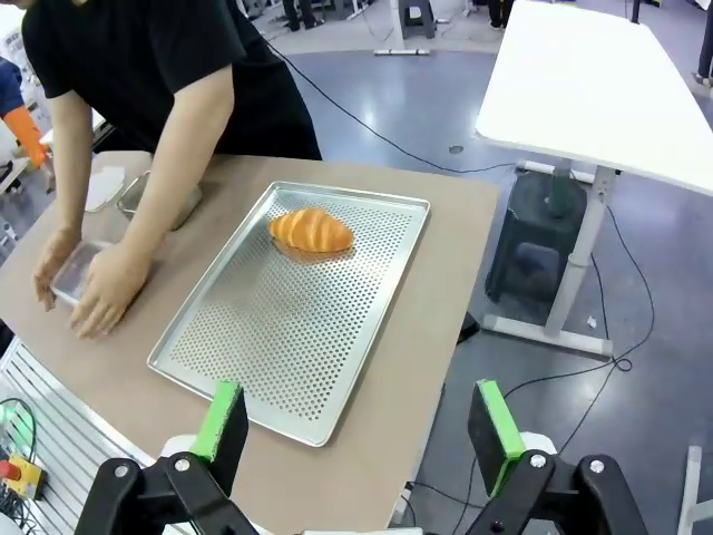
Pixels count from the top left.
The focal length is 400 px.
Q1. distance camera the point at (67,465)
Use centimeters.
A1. 58.7

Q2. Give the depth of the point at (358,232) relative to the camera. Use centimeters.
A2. 62.9

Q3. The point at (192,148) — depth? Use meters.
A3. 0.549

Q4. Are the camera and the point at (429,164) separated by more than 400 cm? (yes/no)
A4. no

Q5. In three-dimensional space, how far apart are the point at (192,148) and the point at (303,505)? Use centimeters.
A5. 50.6

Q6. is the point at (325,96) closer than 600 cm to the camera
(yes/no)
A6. yes

